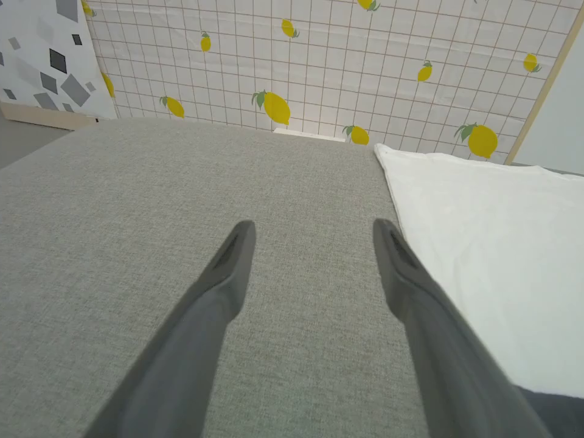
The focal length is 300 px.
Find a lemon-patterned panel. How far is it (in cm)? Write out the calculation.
Pixel: (340, 61)
Opposite edges: (112, 81), (547, 81)
Apparent span = 547 - 112 = 435 px
True span ≈ 117.6 cm
Distance = focal length * true span / apparent span = 300 * 117.6 / 435 = 81.1 cm
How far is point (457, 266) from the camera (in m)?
0.214
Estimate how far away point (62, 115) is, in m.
1.027
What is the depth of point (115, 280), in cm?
19.5
